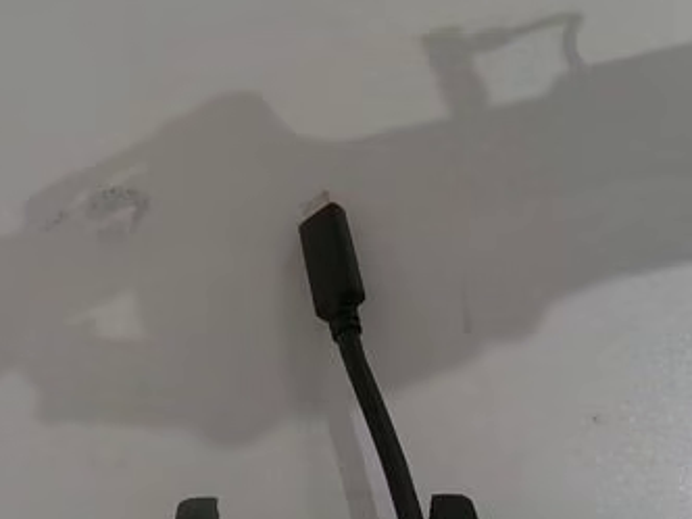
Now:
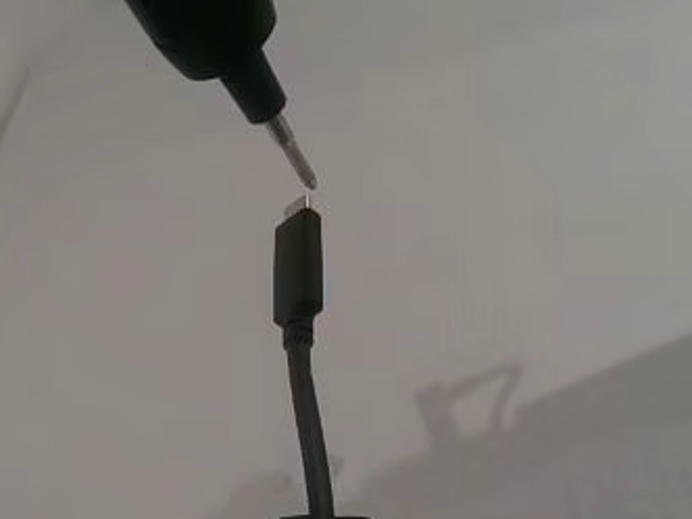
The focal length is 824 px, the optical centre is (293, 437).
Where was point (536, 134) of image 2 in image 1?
out of view
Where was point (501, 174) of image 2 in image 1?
out of view
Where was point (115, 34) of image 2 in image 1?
out of view
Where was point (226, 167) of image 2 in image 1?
out of view
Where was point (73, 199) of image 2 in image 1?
out of view
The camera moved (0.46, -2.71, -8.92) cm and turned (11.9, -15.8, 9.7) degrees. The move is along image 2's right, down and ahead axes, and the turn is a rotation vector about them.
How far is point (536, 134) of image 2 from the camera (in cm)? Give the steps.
Match in image 1: out of view, so can't triangulate
Estimated depth ≈ 38.2 cm
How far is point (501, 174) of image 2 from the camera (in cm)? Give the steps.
Match in image 1: out of view, so can't triangulate
Estimated depth ≈ 37.7 cm
